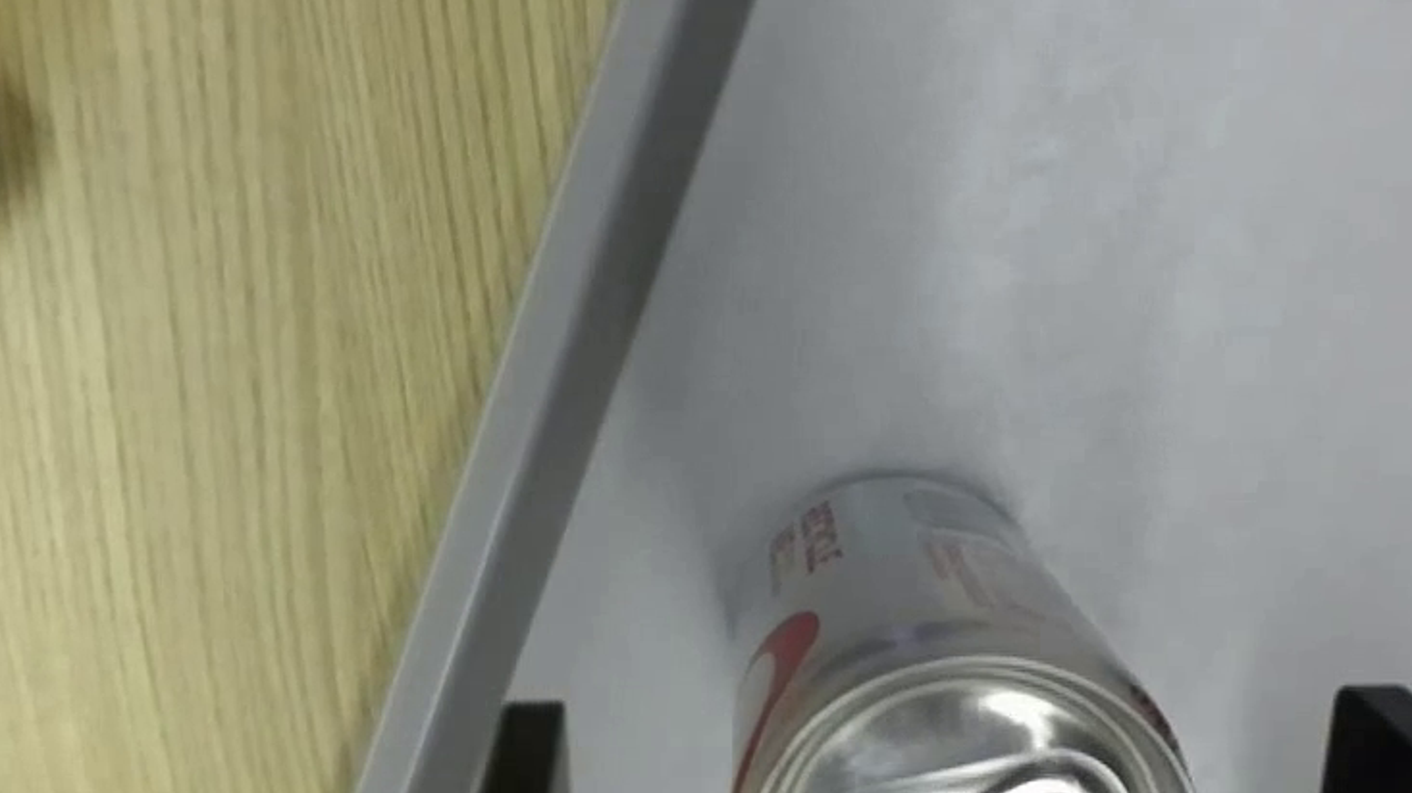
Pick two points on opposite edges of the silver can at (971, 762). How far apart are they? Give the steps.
True span ≈ 5.2 cm
Opposite edges: (734, 771), (1179, 755)
Span in the image = √((1179 - 734)² + (771 - 755)²) = 445 px
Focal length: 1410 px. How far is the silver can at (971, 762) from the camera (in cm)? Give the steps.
Distance = focal length · true span / span in the image = 1410 · 5.2 / 445 = 16.5 cm
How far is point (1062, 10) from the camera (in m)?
0.24
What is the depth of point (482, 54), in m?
0.25
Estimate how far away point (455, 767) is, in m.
0.27
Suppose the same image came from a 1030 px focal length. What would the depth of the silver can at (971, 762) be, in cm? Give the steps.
Distance = focal length · true span / span in the image = 1030 · 5.2 / 445 = 12.0 cm
